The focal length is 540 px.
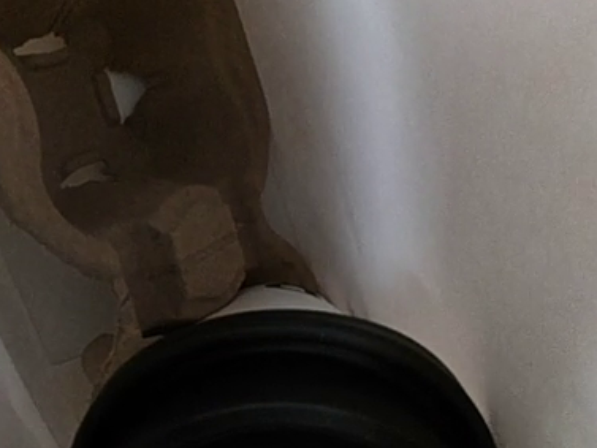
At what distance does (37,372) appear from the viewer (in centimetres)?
18.1

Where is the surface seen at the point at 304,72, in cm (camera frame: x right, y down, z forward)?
(0.2, -5.5, 18.8)

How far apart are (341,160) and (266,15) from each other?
6.0cm

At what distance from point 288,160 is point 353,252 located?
1.71 inches

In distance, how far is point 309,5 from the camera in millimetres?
182

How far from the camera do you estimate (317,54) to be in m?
0.19

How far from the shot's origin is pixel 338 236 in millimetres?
205

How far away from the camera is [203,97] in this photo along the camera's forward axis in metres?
0.18

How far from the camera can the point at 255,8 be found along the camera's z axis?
0.591 ft

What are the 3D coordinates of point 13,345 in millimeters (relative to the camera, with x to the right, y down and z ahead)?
(-105, 45, 176)

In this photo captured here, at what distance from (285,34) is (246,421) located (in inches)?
5.67

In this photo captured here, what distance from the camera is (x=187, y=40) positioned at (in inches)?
6.86

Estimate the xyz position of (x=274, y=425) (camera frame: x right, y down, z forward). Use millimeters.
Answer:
(-3, 31, 78)

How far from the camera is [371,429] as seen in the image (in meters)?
0.08

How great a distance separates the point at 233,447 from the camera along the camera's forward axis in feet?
0.26
